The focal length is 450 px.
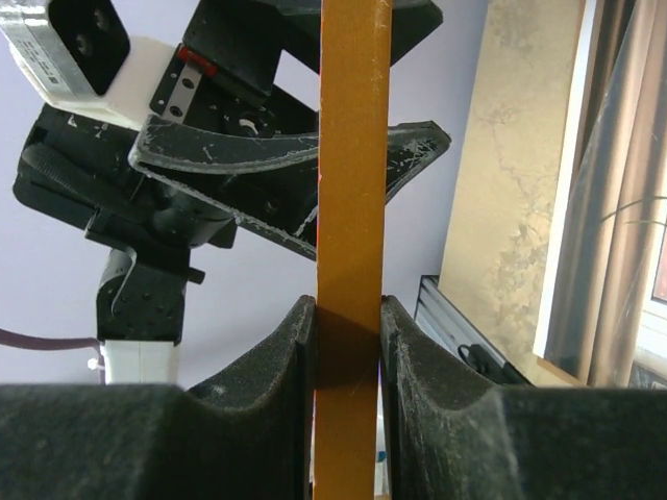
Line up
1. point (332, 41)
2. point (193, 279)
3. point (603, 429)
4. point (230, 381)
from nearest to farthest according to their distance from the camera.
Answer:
1. point (603, 429)
2. point (230, 381)
3. point (332, 41)
4. point (193, 279)

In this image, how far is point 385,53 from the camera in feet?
0.412

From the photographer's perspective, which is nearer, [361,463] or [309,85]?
[361,463]

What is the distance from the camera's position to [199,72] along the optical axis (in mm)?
231

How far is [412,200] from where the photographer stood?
73.0 cm

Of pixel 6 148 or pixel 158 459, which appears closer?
pixel 158 459

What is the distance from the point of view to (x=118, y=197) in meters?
0.276

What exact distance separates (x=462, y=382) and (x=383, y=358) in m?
0.056

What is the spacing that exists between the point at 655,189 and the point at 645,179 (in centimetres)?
1.3

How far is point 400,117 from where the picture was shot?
67.4 centimetres

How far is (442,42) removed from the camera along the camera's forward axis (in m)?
0.649

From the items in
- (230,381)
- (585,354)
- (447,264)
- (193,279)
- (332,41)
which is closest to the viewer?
(230,381)

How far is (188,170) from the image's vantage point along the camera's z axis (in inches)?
7.08

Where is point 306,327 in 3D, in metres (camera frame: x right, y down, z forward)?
(-0.006, 0.019, 0.113)

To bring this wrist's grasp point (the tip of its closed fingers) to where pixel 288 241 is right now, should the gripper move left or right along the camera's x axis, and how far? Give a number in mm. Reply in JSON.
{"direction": "left", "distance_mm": 26}

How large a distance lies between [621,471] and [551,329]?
20.25 inches

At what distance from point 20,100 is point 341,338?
0.594 meters

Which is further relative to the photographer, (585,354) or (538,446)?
(585,354)

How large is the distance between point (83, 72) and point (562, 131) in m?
0.450

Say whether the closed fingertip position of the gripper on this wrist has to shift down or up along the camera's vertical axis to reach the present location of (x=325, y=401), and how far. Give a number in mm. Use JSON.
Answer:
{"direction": "down", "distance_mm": 29}

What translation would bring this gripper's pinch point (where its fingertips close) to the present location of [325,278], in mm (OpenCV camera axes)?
(-8, -9, -16)

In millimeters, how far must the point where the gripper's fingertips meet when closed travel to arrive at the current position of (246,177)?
79

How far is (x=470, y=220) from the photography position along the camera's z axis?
657 mm

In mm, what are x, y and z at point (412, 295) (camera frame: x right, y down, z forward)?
(145, 83, 823)

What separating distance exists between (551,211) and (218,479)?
1.679 ft

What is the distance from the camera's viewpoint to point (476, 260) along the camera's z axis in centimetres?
64.0

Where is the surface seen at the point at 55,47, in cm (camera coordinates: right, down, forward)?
(-11.0, -8.0, 18.5)
